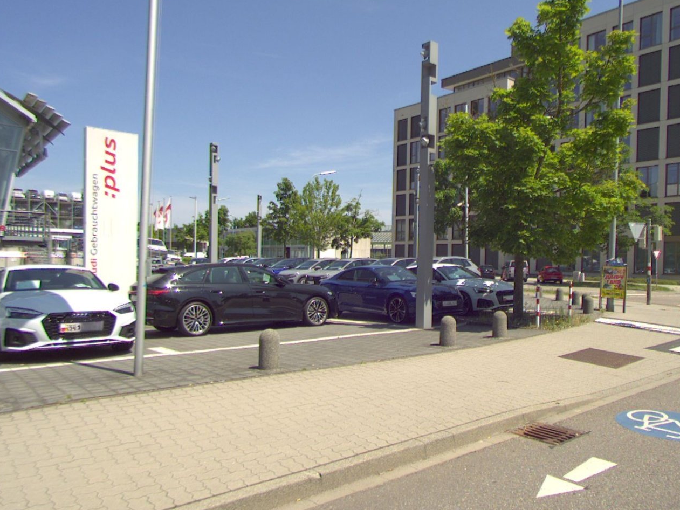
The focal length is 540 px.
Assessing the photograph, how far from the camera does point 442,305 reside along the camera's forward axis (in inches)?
496

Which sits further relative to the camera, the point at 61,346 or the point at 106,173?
the point at 106,173

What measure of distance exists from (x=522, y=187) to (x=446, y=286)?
3.35 meters

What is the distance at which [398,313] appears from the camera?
41.9 ft

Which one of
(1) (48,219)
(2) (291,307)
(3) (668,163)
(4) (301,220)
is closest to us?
(2) (291,307)

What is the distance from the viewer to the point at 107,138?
1268 cm

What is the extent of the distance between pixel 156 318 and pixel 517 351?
21.7ft

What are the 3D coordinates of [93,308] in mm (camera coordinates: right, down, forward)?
(-3533, 749, 7833)

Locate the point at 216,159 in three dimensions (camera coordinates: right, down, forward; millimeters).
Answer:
(-4572, -3418, 20208)

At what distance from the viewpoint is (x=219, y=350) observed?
323 inches

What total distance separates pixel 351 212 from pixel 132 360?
35.5 meters

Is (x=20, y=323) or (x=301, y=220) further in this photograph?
(x=301, y=220)

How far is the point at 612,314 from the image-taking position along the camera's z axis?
13.5m

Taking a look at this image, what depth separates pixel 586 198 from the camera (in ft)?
36.0

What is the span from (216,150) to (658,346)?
15953mm

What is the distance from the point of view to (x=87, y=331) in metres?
7.91

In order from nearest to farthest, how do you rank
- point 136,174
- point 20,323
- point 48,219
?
point 20,323, point 136,174, point 48,219

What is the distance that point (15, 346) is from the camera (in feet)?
24.0

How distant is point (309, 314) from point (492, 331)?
4.21 metres

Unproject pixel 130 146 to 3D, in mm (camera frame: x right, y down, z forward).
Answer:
(-4977, -2473, 13003)

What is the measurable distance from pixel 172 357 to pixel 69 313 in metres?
1.57

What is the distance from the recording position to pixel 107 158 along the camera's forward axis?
1269 cm

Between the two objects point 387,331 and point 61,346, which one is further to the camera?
point 387,331
